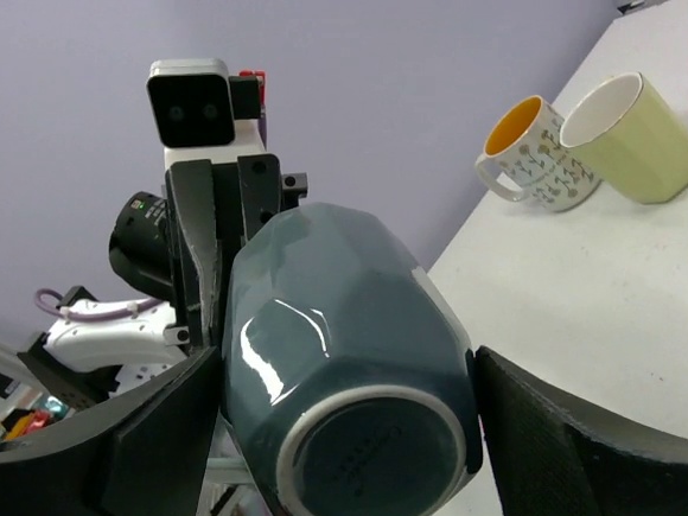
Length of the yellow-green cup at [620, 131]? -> 0.127 m
